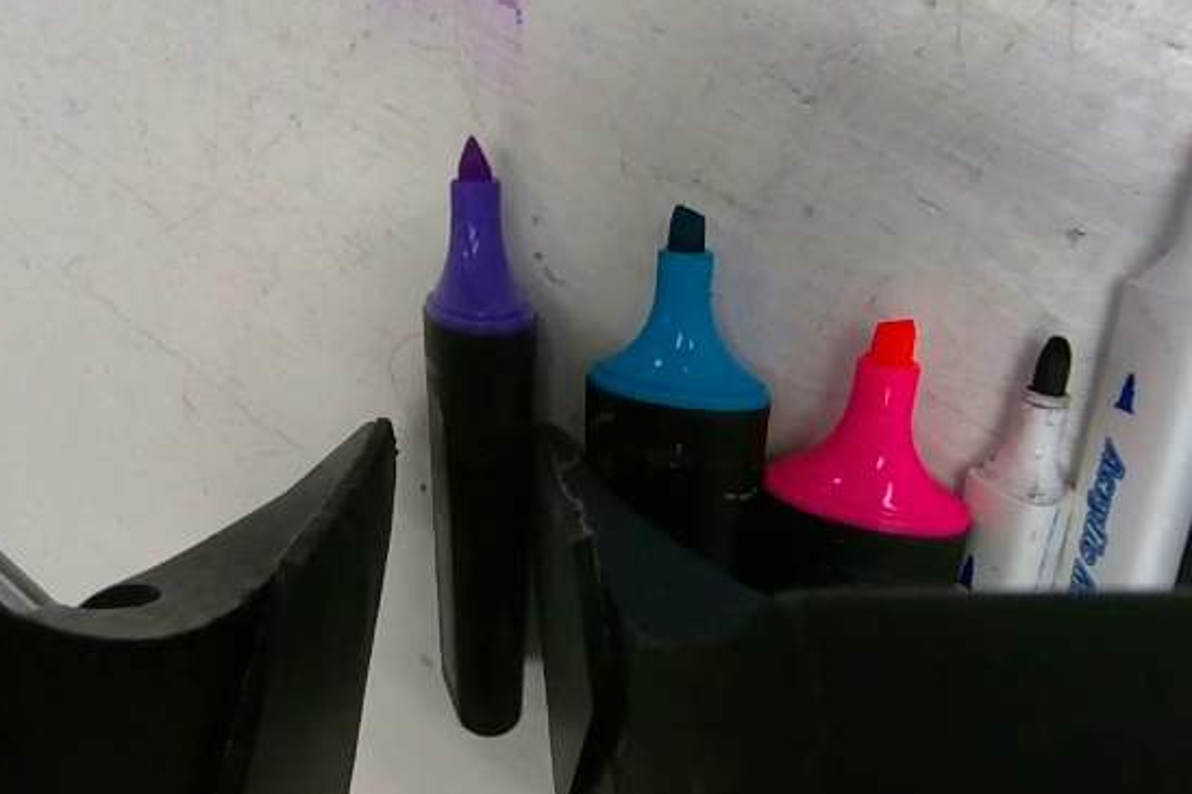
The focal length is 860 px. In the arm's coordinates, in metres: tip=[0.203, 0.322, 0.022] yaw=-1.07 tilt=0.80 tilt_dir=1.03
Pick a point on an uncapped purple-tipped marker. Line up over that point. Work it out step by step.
Uncapped purple-tipped marker: pixel (479, 449)
Where the gripper would land: (460, 446)
Offset right in the image ~ 0.011 m
Offset up in the image ~ 0.005 m
Image right, in the arm's axes = (cos(yaw), sin(yaw)) = (cos(-1.07), sin(-1.07)) = (0.480, -0.877)
Image up, in the arm's axes = (-sin(yaw), cos(yaw)) = (0.877, 0.480)
Move = offset right * image right + offset up * image up = 0.011 * (0.480, -0.877) + 0.005 * (0.877, 0.480) = (0.010, -0.007) m
Goal = tip + move = (0.203, 0.322) + (0.010, -0.007) = (0.213, 0.315) m
Distance to move = sqrt(0.010**2 + (-0.007)**2) = 0.012 m
Lined up before moving (within 0.02 m)? 0.012 < 0.02, so yes
